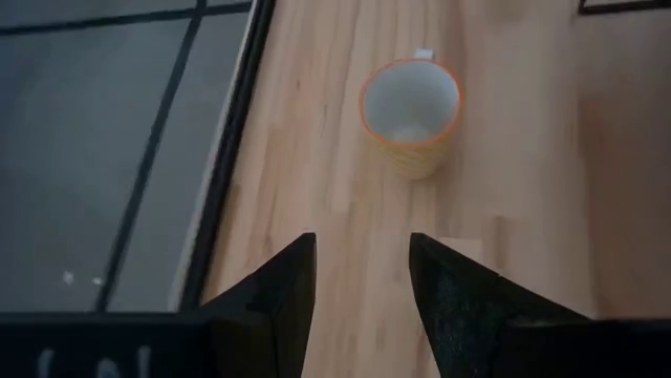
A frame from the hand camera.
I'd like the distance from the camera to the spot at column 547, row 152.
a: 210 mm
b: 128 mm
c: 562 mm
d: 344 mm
d
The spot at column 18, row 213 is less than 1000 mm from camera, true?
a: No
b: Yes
a
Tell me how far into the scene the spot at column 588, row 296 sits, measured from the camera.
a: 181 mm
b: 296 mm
b
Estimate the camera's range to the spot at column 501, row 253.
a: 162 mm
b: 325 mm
b
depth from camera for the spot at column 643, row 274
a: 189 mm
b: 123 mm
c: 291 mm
c
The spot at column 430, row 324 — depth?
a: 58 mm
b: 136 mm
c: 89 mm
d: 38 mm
c
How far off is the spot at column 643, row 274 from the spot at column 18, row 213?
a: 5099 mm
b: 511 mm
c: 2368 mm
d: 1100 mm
c
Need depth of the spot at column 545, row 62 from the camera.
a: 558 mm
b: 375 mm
b
